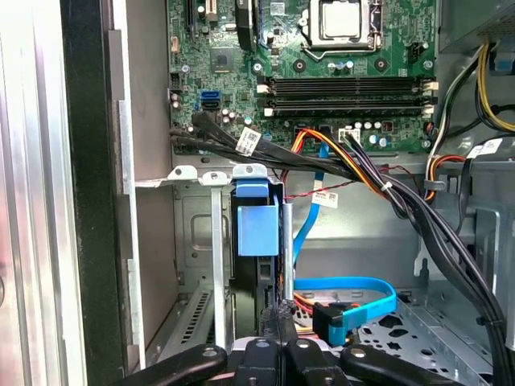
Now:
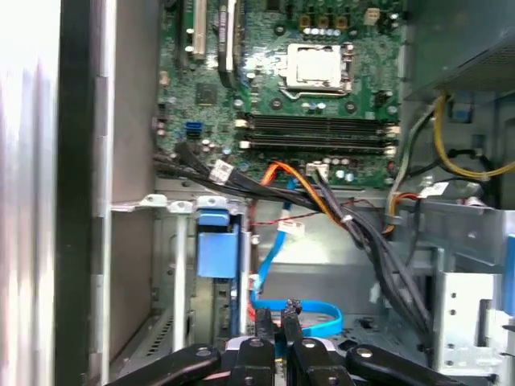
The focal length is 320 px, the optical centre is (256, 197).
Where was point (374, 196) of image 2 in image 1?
[409, 162]
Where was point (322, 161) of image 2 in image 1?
[353, 125]
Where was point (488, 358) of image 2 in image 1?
out of view
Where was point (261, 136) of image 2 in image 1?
[284, 102]
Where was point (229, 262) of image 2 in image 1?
[272, 237]
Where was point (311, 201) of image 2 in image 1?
[346, 169]
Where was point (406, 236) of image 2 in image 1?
[451, 203]
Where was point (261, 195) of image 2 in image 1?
[292, 165]
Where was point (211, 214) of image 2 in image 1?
[249, 184]
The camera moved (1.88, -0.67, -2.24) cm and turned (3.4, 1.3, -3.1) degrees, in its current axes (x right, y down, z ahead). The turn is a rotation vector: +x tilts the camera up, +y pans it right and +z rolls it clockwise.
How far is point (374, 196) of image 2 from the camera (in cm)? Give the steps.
Same point in image 1: (409, 162)
Lens distortion: small
With the camera's turn undone = (409, 162) rotated by (-3.4, -1.3, 3.1) degrees = (401, 189)
Shift in x = 401 - 374 = 27 px
Pixels from centre = 401 - 256 = 145 px
Depth = (focal length * move right - pixels from centre * move ahead) / shift = (320 * 1.88 - 145 * (-2.24)) / 27 = (601.6 - (-324.8)) / 27 = 926.4 / 27 = 34.3 cm
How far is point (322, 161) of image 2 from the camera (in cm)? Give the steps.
Same point in image 1: (353, 125)
Lens distortion: small
With the camera's turn undone = (353, 125) rotated by (-3.4, -1.3, 3.1) degrees = (347, 150)
Shift in x = 347 - 322 = 25 px
Pixels from centre = 347 - 256 = 91 px
Depth = (focal length * move right - pixels from centre * move ahead) / shift = (320 * 1.88 - 91 * (-2.24)) / 25 = (601.6 - (-203.84)) / 25 = 805.44 / 25 = 32.2 cm
